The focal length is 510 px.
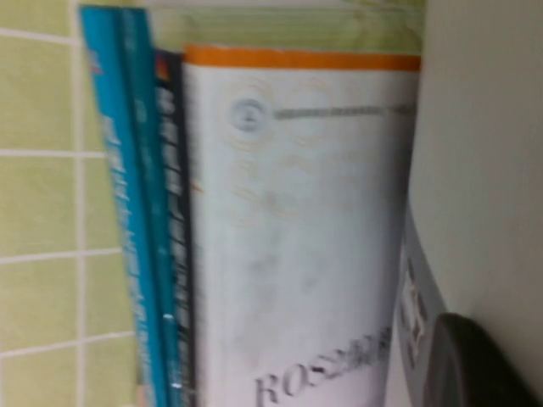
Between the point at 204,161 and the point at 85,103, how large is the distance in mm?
83

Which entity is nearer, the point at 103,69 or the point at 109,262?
the point at 103,69

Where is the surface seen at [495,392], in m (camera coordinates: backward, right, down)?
(-0.082, 0.037, 0.029)

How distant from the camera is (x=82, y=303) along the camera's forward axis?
26.1 centimetres

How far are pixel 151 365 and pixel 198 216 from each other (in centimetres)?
8.1

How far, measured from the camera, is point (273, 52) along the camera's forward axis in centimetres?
17.5

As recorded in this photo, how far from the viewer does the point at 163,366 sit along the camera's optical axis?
230mm

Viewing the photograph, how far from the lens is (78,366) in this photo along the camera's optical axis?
0.27 metres

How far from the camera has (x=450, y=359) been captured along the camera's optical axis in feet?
0.33

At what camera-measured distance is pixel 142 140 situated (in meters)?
0.19

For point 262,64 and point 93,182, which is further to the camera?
point 93,182

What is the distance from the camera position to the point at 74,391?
0.28 m

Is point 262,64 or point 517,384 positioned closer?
point 517,384

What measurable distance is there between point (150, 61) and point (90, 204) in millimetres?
90

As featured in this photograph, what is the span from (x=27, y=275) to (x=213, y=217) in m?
0.11

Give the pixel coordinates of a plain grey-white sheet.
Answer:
(484, 170)

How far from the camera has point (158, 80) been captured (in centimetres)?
18.8

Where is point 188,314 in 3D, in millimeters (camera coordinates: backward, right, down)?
(-211, -31, 43)
